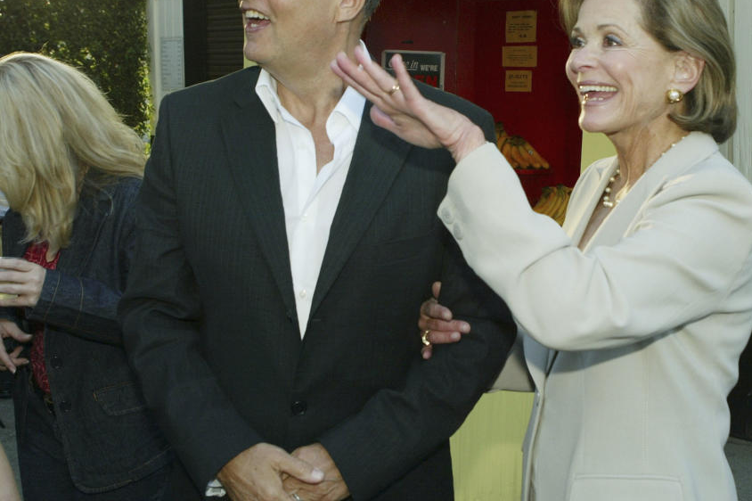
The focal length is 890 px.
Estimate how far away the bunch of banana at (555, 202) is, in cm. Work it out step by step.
Endpoints: (569, 187), (556, 222)
Real span ≈ 23.3 cm
Apparent span = sqrt((569 - 556)^2 + (222 - 187)^2) = 37 px
Distance = focal length * real span / apparent span = 890 * 23.3 / 37 = 560.5 cm
